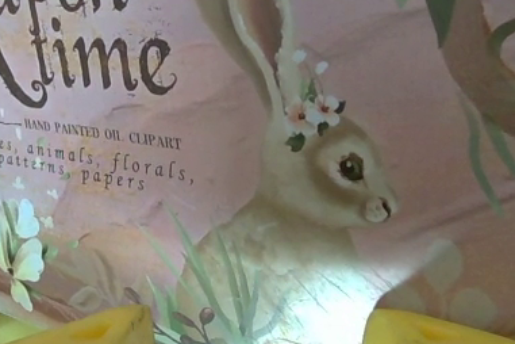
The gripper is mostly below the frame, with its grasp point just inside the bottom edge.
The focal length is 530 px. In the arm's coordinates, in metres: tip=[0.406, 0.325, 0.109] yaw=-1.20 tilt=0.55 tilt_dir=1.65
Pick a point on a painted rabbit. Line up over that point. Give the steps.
Painted rabbit: pixel (322, 187)
Where the gripper would land: (276, 316)
Gap right in the image ~ 0.007 m
Gap up in the image ~ 0.027 m
Image right, in the arm's axes = (cos(yaw), sin(yaw)) = (cos(-1.20), sin(-1.20)) = (0.362, -0.932)
Image up, in the arm's axes = (-sin(yaw), cos(yaw)) = (0.932, 0.362)
Move = gap right * image right + gap up * image up = 0.007 * (0.362, -0.932) + 0.027 * (0.932, 0.362) = (0.028, 0.003) m
New position = tip + move = (0.406, 0.325) + (0.028, 0.003) = (0.434, 0.328) m
Length of the move = sqrt(0.028**2 + 0.003**2) = 0.028 m
Lined up to begin with (within 0.02 m)? 0.028 >= 0.02, so no
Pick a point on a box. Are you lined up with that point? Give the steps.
Box: pixel (218, 67)
Where the gripper would land: (276, 316)
Gap right in the image ~ -0.011 m
Gap up in the image ~ 0.045 m
Image right, in the arm's axes = (cos(yaw), sin(yaw)) = (cos(-1.20), sin(-1.20)) = (0.362, -0.932)
Image up, in the arm's axes = (-sin(yaw), cos(yaw)) = (0.932, 0.362)
Move = gap right * image right + gap up * image up = -0.011 * (0.362, -0.932) + 0.045 * (0.932, 0.362) = (0.038, 0.027) m
New position = tip + move = (0.406, 0.325) + (0.038, 0.027) = (0.444, 0.352) m
Length of the move = sqrt(0.038**2 + 0.027**2) = 0.047 m
Lined up (within 0.02 m)? 0.047 >= 0.02, so no
